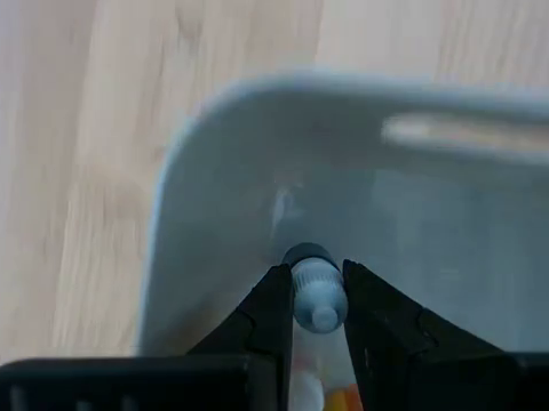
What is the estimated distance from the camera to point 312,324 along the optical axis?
8.8 centimetres

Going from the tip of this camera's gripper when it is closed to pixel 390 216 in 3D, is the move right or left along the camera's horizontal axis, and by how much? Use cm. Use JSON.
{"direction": "right", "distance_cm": 3.0}

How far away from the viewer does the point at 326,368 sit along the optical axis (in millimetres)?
138

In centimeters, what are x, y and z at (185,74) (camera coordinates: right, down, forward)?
(-3.5, -5.1, 14.6)

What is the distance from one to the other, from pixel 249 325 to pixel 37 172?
13.4cm

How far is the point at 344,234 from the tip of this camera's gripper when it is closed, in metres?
0.028

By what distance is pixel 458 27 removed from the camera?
0.131 m

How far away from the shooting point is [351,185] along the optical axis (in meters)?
0.130

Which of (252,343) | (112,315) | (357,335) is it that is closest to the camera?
(252,343)

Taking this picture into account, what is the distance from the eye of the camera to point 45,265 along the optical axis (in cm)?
15.7

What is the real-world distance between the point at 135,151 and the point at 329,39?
0.087 meters

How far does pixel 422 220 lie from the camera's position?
12.9 centimetres

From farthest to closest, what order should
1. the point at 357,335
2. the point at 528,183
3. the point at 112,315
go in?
the point at 112,315
the point at 528,183
the point at 357,335

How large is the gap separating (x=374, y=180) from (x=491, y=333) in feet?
0.227

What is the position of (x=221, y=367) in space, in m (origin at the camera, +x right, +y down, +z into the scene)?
(-0.005, 0.015, 0.035)

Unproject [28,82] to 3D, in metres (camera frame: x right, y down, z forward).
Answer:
(-0.103, -0.051, 0.155)

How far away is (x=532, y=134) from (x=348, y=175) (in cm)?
6.6

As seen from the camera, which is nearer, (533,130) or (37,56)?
(533,130)

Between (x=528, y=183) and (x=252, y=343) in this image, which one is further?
(x=528, y=183)

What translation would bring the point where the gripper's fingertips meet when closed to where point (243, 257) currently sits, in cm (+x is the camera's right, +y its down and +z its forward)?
(-2.3, -0.1, 2.6)

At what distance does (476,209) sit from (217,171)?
92 millimetres

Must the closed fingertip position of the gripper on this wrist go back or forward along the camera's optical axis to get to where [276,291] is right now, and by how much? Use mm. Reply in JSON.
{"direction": "back", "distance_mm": 24}

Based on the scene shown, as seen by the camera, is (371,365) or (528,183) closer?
(371,365)

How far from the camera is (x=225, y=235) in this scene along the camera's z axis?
135 mm

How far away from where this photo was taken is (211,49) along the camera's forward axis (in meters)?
0.144

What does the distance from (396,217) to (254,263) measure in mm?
53

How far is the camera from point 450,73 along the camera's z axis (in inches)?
5.21
